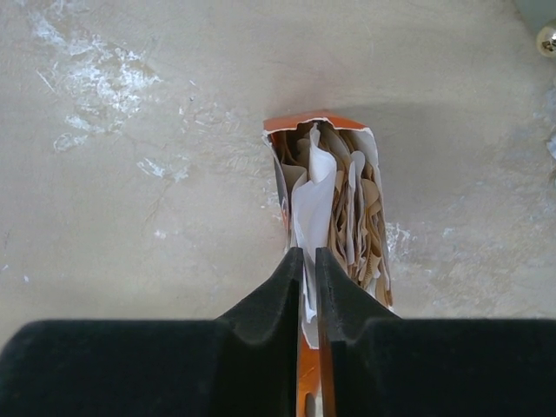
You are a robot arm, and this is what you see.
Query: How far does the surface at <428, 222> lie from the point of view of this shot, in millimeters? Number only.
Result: 336
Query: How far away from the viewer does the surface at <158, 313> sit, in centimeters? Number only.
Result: 39.4
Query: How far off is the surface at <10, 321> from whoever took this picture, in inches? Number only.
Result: 16.3
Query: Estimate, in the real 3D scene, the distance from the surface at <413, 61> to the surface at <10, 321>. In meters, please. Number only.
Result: 0.468
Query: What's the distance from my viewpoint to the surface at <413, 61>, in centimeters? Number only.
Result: 29.6
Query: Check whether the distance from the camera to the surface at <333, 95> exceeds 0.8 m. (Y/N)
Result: N.
